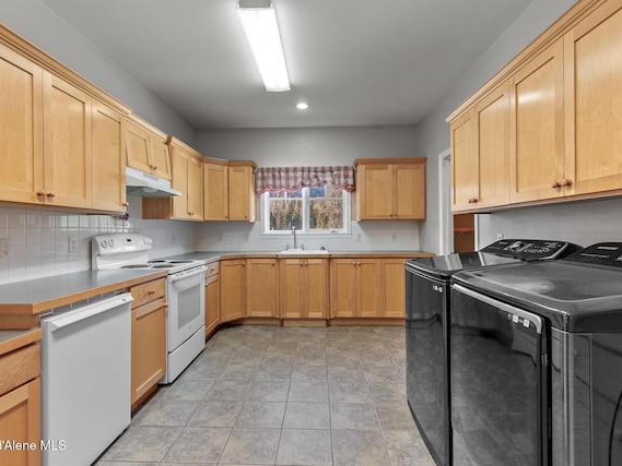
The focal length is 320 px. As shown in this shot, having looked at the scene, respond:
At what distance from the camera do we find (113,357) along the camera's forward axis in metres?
1.76

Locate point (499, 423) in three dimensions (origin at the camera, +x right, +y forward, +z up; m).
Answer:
(0.65, 1.12, -0.66)

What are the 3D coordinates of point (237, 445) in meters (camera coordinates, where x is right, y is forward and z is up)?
(-0.42, 1.81, -1.21)

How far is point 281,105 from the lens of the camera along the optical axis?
3.78 meters

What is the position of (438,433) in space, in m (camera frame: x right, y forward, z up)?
(0.64, 1.63, -1.01)

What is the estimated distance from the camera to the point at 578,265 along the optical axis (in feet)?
4.53

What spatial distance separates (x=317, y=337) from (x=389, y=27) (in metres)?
3.04

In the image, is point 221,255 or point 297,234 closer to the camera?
point 221,255

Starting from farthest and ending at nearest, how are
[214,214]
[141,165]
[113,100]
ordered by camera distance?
[214,214] > [141,165] > [113,100]

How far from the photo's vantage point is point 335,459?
172 cm

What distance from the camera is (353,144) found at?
15.3 feet

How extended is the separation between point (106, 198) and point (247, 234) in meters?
2.55

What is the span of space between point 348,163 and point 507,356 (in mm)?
3868

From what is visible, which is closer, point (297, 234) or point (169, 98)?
point (169, 98)

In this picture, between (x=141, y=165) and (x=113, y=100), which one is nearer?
(x=113, y=100)

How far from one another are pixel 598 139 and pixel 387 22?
169cm

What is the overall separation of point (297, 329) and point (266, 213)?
1739mm

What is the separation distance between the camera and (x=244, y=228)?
184 inches

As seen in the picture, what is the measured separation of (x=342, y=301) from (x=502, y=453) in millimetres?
2954

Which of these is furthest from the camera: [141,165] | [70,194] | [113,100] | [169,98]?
[169,98]

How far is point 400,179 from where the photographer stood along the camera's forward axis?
4.29 m

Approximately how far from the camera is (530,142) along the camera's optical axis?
5.25 ft

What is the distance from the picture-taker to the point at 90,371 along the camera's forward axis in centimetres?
157
